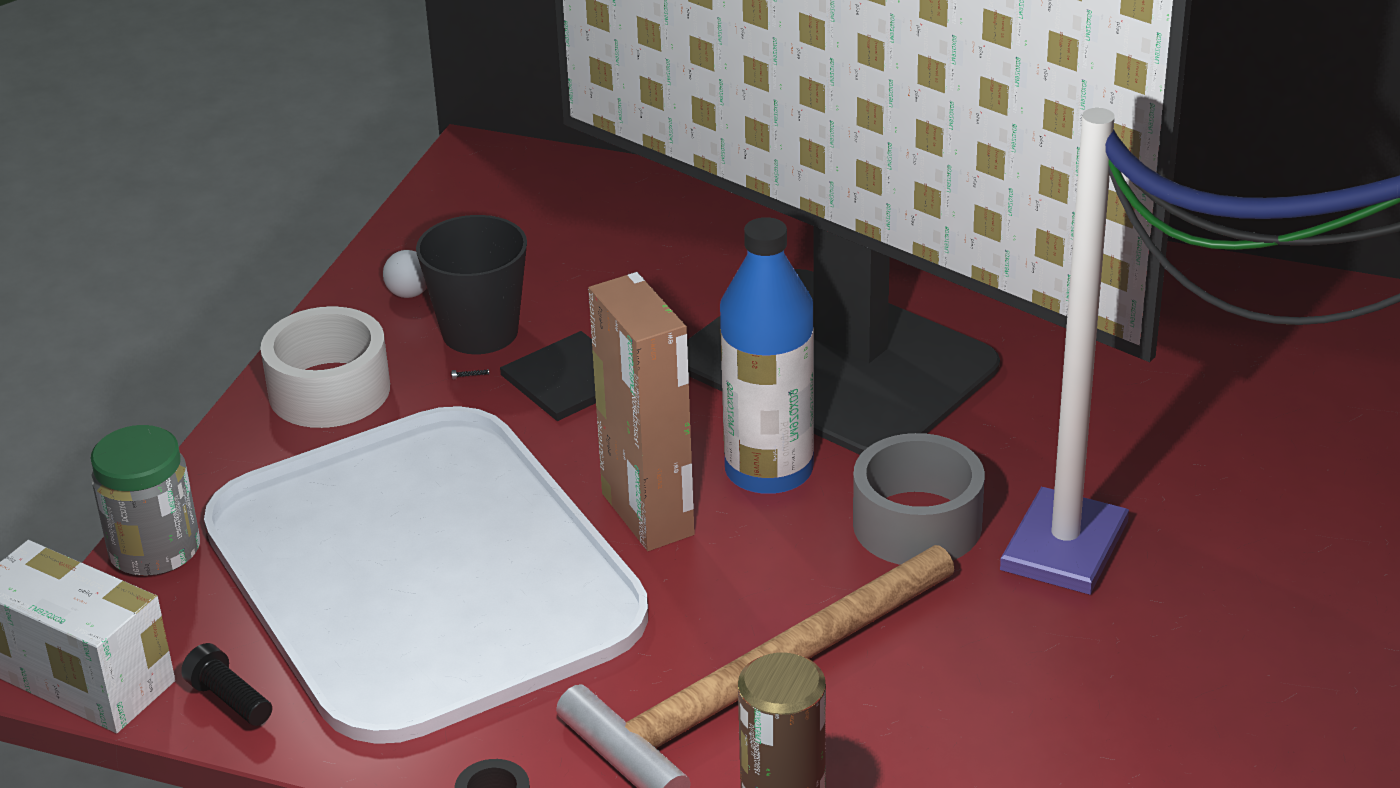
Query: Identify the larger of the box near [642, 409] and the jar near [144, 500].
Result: The box
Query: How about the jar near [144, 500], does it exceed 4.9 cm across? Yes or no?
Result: Yes
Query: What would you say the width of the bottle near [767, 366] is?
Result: 7 cm
